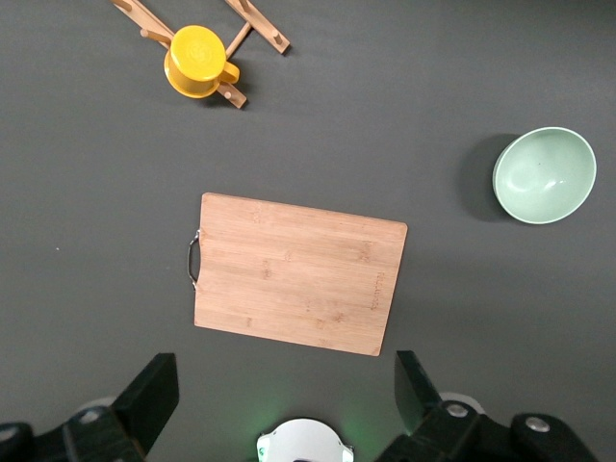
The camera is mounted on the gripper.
Query: To pick up the wooden cutting board, how wide is it across? I need it in cm.
Result: roughly 32.6 cm
Query: So how far away from us is the wooden cutting board in this picture? I need it in cm.
Result: roughly 62.0 cm
